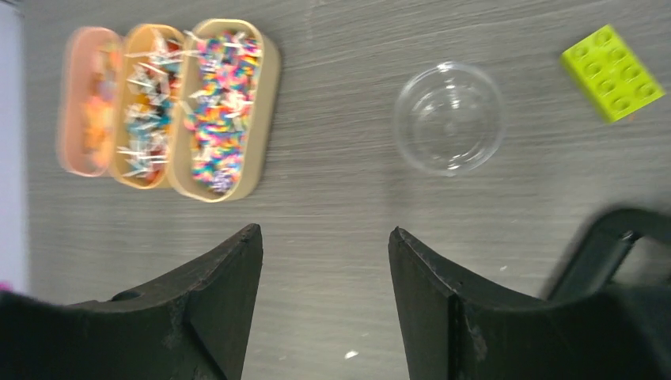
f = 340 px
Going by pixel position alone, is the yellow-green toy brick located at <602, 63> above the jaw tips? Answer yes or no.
Yes
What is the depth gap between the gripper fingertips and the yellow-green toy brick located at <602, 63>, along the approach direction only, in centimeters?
~14.7 centimeters
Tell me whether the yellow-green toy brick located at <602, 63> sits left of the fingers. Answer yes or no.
No
